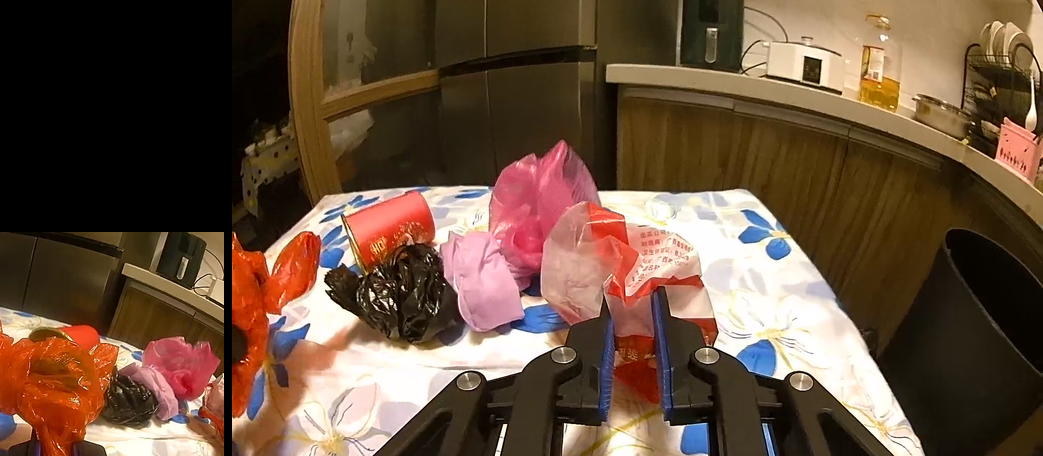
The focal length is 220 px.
the orange plastic bag at (44,385) depth value	9.5 centimetres
camera-nearest of pixel (75,288) and pixel (115,332)	Pixel (75,288)
real distance pixel (115,332) to the orange plastic bag at (44,385)	91.1 centimetres
camera depth of pixel (18,297)	96.3 centimetres
pixel (117,373) or pixel (7,251) farther away	Pixel (7,251)
nearer item, pixel (119,272) vs pixel (69,365)	Pixel (69,365)
